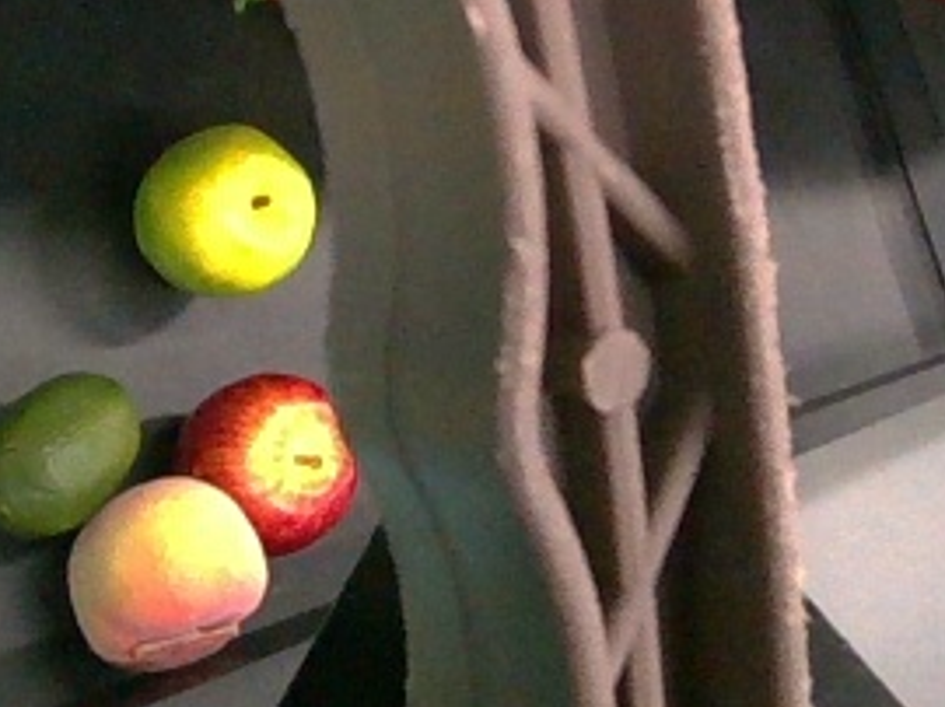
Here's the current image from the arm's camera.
Is the green apple @ x=222, y=204 too broad to fit between fingers with a 3.5 cm opening? Write 1 for yes and 0 for no.

1

Left or right: in which direction does the green apple @ x=222, y=204 need to move to be horizontally centred, with the camera kept still?

right

